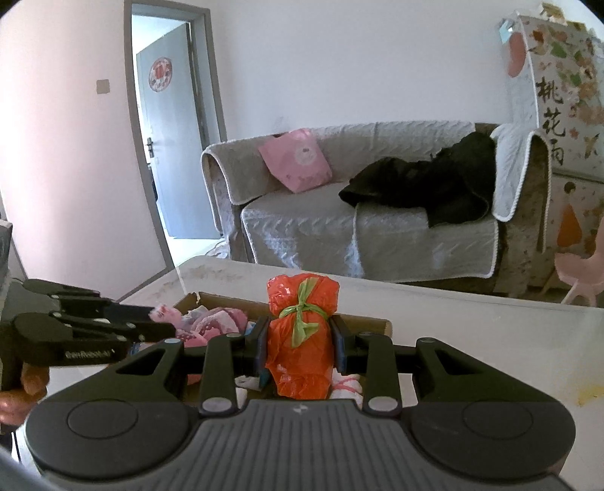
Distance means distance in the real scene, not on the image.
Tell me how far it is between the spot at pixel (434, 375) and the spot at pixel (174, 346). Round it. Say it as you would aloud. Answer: three inches
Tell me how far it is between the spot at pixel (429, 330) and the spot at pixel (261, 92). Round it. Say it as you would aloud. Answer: seventy-six inches
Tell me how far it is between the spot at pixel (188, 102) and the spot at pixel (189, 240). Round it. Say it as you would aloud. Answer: forty-nine inches
